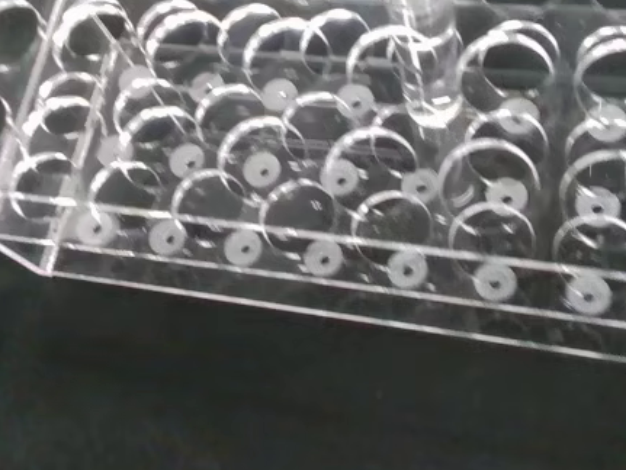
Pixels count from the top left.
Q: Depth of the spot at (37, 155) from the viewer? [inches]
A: about 9.7 in
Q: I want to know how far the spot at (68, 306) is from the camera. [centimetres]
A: about 26.1 cm
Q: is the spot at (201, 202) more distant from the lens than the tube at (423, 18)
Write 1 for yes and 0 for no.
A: 1
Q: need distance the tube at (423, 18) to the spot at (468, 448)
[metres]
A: about 0.107 m
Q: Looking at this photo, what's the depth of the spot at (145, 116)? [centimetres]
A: about 27.2 cm
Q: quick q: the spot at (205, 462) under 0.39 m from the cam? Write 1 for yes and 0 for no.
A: 1
